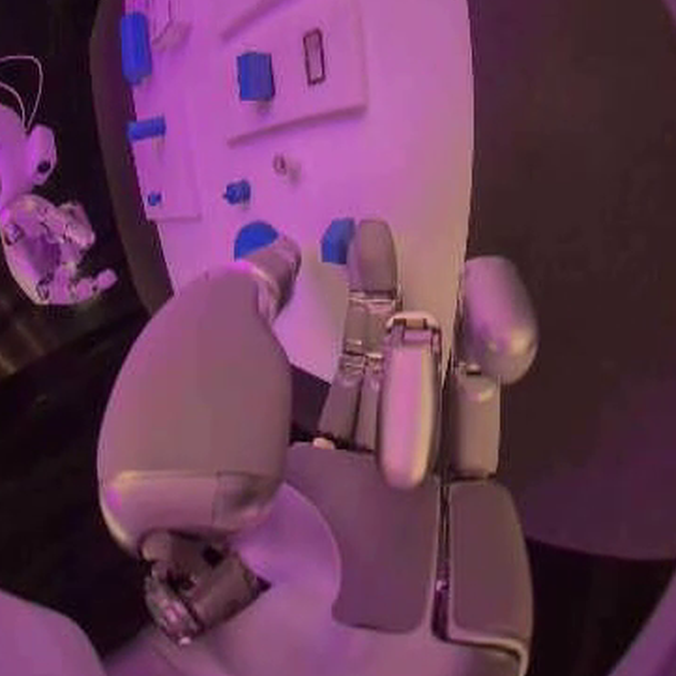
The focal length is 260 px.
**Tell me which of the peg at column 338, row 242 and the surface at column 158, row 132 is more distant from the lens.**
surface at column 158, row 132

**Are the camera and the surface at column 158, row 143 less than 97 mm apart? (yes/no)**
no

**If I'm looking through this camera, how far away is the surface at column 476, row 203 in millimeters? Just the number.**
113

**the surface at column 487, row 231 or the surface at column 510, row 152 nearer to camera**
surface at column 510, row 152

